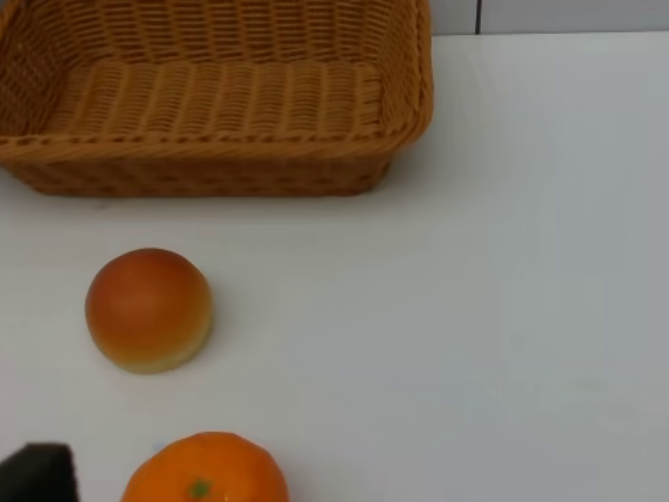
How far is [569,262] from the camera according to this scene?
1.634 ft

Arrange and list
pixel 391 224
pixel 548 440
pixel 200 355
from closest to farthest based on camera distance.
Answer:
pixel 548 440
pixel 200 355
pixel 391 224

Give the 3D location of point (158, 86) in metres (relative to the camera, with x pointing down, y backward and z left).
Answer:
(-0.121, -0.637, 0.130)

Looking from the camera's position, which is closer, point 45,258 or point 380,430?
point 380,430

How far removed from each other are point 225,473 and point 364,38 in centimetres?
37.8

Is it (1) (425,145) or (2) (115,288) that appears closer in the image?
(2) (115,288)

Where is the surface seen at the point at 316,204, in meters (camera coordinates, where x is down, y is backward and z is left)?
(-0.030, -0.547, 0.011)

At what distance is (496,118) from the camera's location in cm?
59.5

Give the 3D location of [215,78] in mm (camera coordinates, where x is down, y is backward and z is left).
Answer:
(-129, -641, 88)

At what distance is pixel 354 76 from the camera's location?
0.63 meters

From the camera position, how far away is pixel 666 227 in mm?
512

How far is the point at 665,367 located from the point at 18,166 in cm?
39.0

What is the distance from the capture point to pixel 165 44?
0.65 metres

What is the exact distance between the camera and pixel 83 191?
0.55 metres

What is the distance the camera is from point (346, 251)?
1.697 feet

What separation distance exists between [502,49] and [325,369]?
12.63 inches

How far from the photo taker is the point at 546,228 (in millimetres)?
518

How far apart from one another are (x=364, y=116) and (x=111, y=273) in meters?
0.23

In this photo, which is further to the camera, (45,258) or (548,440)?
(45,258)

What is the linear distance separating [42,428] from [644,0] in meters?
0.51

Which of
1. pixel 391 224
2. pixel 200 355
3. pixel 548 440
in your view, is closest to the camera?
pixel 548 440

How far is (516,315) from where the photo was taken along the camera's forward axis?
474 mm

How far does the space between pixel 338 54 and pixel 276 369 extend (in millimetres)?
282
